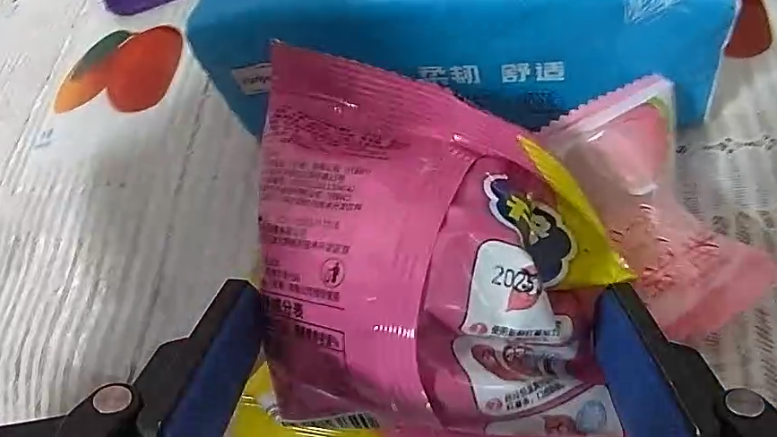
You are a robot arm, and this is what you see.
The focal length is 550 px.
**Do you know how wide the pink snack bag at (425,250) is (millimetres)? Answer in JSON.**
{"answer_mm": 72}

